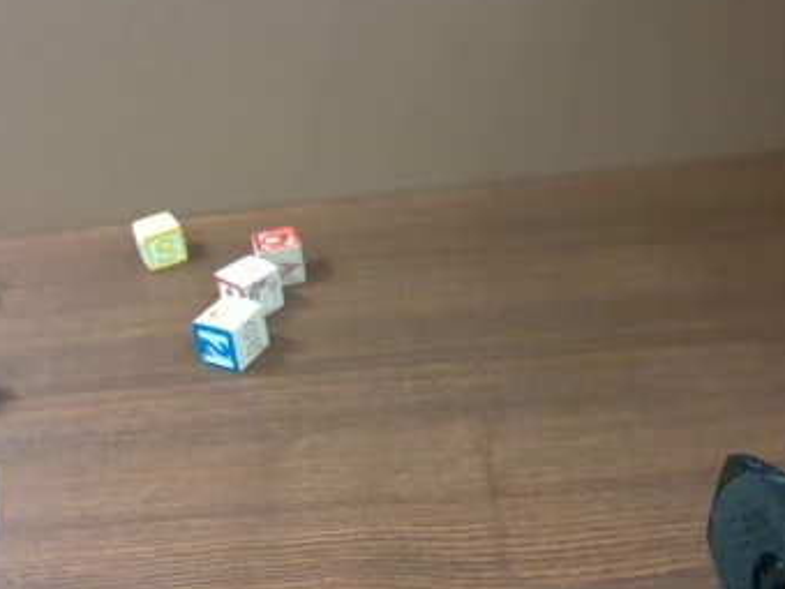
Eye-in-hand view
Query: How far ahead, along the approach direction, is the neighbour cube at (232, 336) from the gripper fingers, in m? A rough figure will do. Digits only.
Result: 0.29
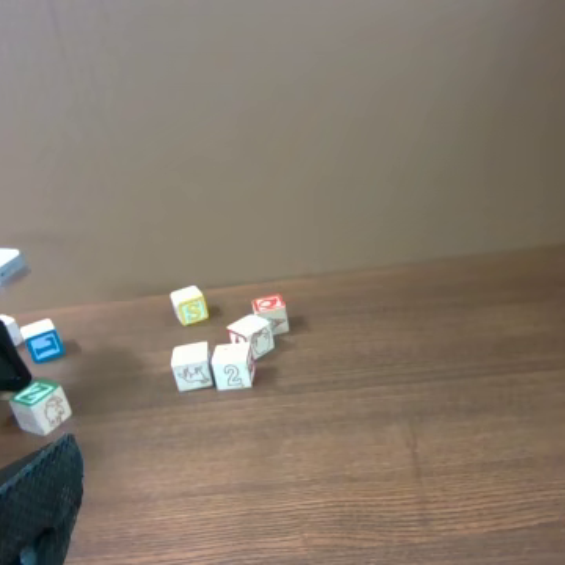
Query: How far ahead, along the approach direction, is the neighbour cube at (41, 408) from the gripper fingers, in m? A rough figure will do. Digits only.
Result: 0.25
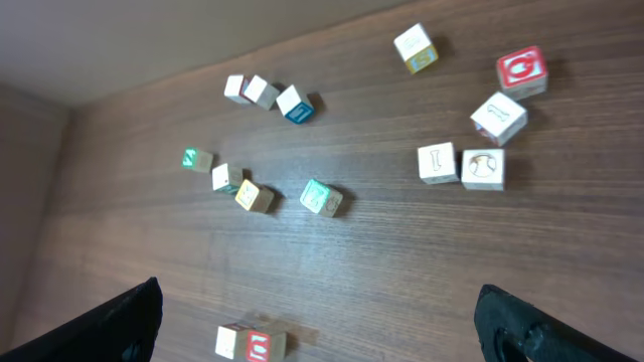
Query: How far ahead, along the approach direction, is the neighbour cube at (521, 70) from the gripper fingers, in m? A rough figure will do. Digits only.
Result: 0.21
